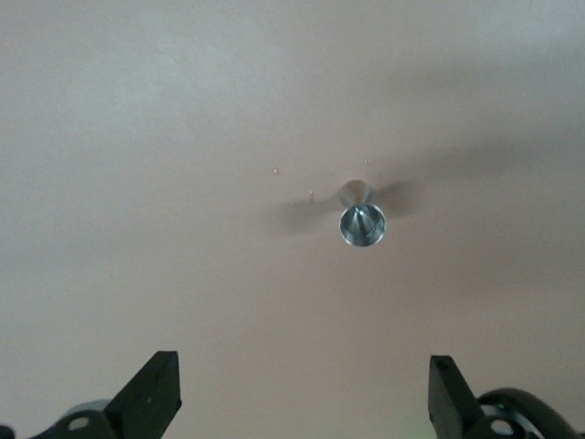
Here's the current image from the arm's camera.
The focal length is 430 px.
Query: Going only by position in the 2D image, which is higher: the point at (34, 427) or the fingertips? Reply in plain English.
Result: In the 2D image, the fingertips appear higher than the point at (34, 427).
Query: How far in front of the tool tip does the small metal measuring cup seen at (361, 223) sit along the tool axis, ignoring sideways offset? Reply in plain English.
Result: The gripper's remaining advance to be level with the small metal measuring cup seen at (361, 223) is 0.288 metres.
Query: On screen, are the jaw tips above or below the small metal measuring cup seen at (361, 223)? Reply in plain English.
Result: In the shot, the jaw tips are below the small metal measuring cup seen at (361, 223).
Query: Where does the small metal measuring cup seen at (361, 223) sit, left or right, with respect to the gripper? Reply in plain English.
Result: To reach the small metal measuring cup seen at (361, 223), the hand has to go right.
